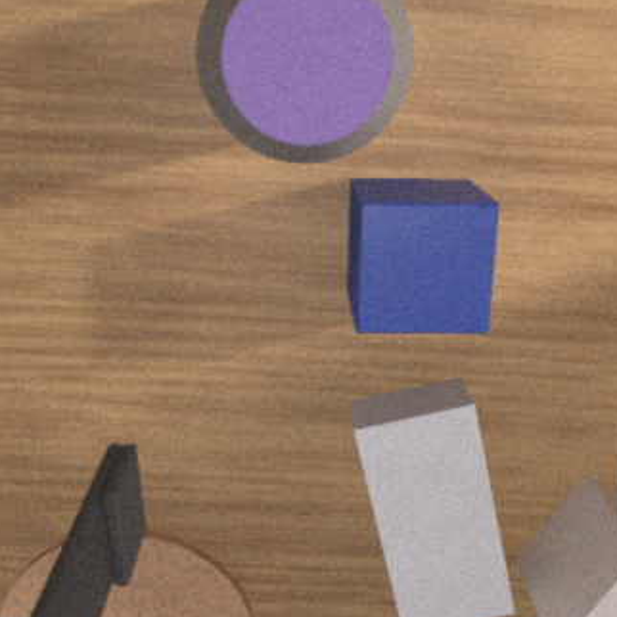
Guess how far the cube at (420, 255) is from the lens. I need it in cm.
20.5 centimeters
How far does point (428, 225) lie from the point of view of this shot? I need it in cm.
20.2 centimeters
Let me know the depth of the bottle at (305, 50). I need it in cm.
12.3 centimeters
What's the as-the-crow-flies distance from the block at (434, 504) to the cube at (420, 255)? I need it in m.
0.096 meters
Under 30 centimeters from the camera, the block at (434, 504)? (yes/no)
Yes
